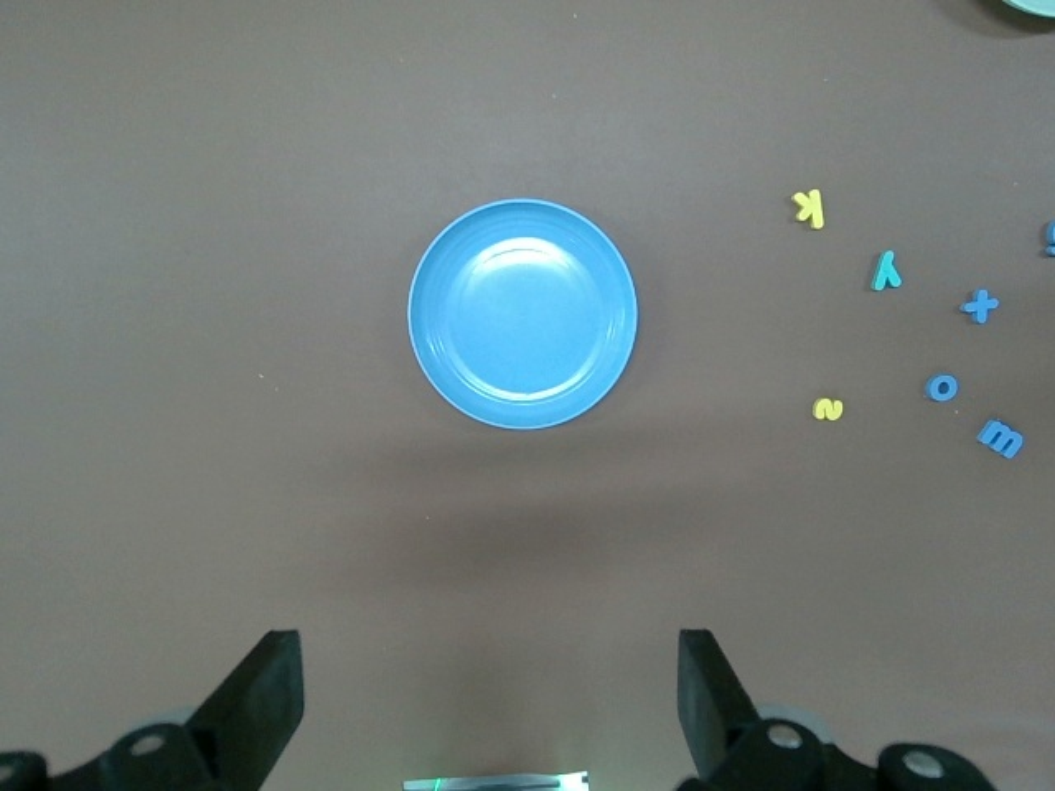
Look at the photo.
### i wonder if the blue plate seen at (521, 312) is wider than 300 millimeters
No.

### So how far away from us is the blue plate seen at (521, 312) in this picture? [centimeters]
56.6 centimeters.

